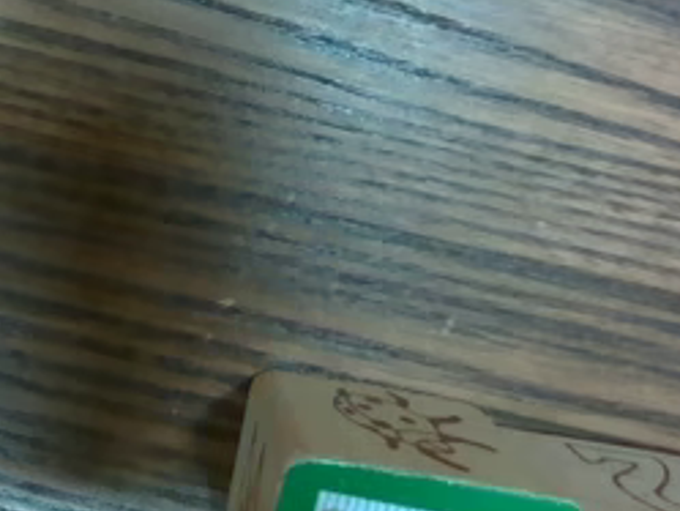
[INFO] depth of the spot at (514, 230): 11.7 cm.
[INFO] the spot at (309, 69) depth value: 10.9 cm.
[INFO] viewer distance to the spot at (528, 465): 9.9 cm.
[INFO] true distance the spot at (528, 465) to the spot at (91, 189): 5.9 cm.
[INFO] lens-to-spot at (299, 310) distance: 11.3 cm.
